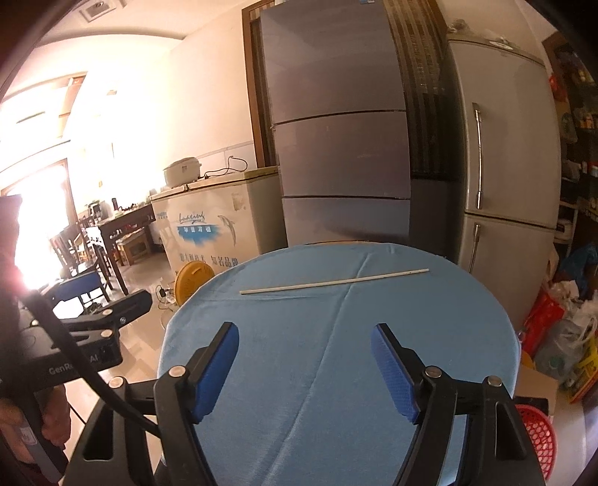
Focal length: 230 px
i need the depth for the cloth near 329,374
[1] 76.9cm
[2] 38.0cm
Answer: 2
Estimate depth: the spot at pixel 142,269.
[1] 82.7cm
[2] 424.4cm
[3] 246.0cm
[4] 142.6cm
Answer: 3
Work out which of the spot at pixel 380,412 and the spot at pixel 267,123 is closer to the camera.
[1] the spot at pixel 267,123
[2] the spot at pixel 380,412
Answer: 2
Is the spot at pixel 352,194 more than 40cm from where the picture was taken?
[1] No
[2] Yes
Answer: 2
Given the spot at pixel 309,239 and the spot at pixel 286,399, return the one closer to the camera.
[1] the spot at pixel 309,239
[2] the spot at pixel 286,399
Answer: 2
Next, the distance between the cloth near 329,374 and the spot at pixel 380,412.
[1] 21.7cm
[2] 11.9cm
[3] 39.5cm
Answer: 2
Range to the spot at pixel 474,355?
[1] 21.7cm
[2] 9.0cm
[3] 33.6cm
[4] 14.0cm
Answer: 3
